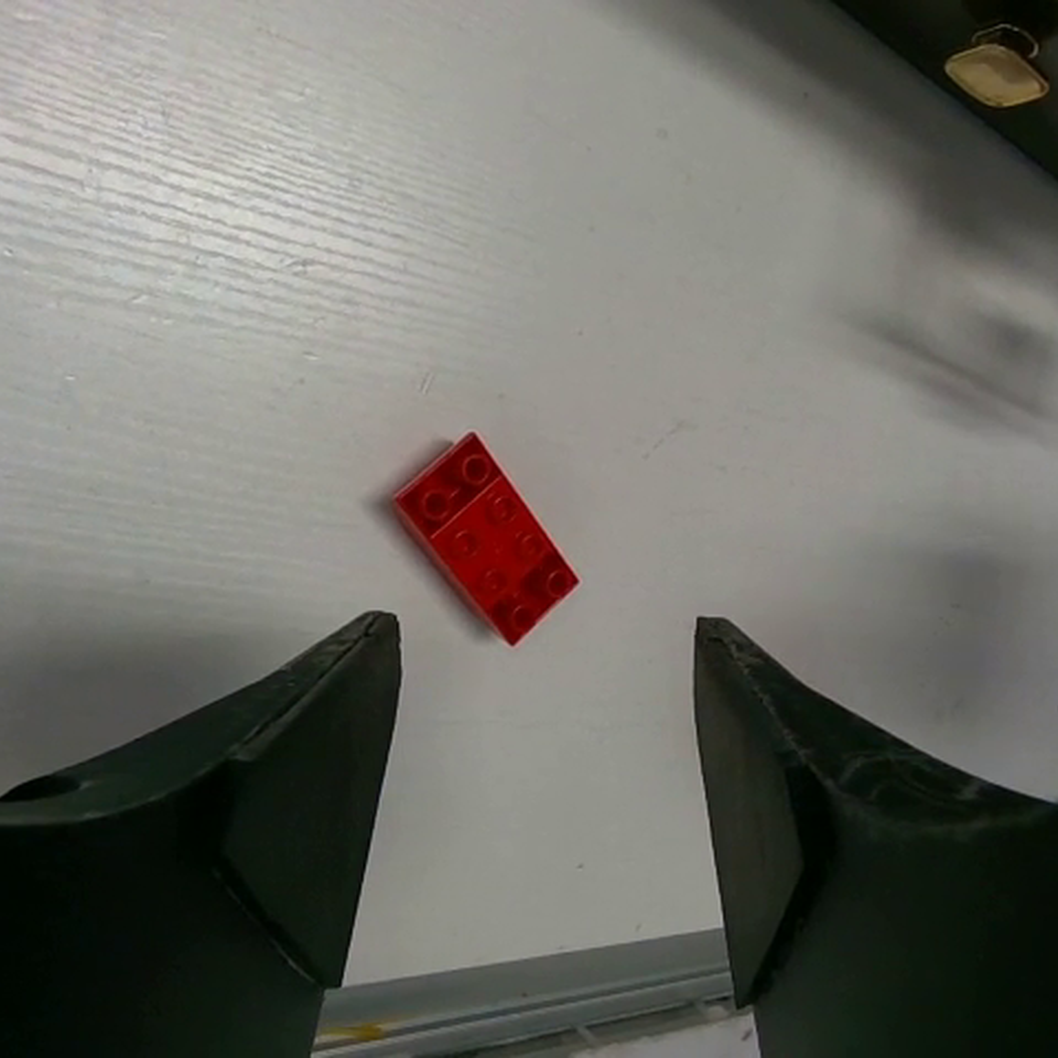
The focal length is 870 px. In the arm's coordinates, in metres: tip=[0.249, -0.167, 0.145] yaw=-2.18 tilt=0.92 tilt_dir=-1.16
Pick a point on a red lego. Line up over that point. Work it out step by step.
Red lego: pixel (461, 508)
Where the gripper would land: (310, 540)
Error right in the image ≈ 0.040 m
Error up in the image ≈ 0.009 m
Image right, in the arm's axes = (cos(yaw), sin(yaw)) = (cos(-2.18), sin(-2.18)) = (-0.572, -0.820)
Image up, in the arm's axes = (-sin(yaw), cos(yaw)) = (0.820, -0.572)
Move = error right × image right + error up × image up = 0.040 × (-0.572, -0.820) + 0.009 × (0.820, -0.572) = (-0.015, -0.038) m
New position = tip + move = (0.249, -0.167) + (-0.015, -0.038) = (0.234, -0.205) m
Distance to move = √((-0.015)² + (-0.038)²) = 0.041 m
Lined up before the move (within 0.02 m)? 0.041 ≥ 0.02, so no
